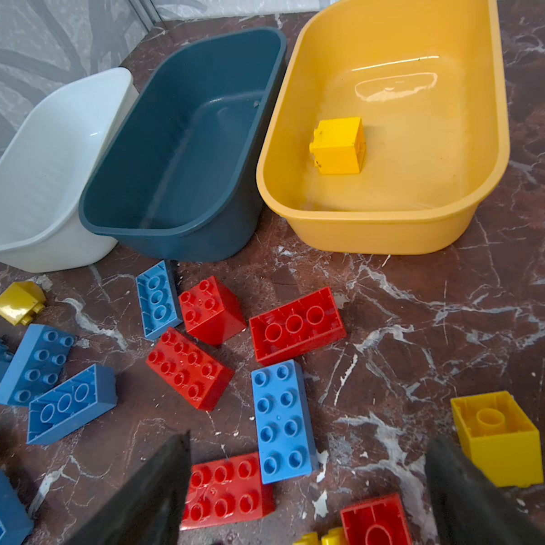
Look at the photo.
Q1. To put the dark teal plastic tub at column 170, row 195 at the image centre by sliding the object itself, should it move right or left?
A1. right

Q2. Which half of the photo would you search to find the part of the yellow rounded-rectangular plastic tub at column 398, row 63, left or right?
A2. right

